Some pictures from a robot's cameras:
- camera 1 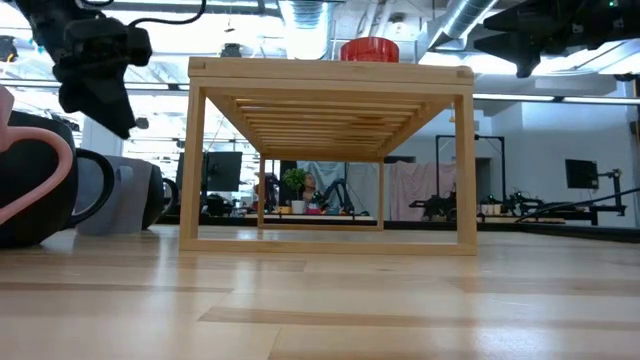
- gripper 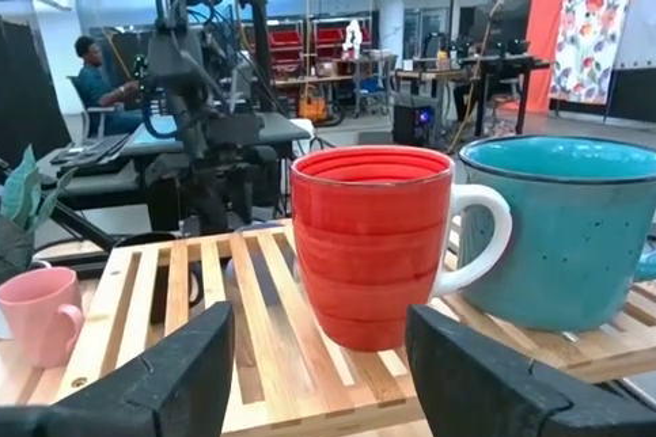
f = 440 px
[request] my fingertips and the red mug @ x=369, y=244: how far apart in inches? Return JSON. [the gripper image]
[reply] {"estimate_in": 4.7}
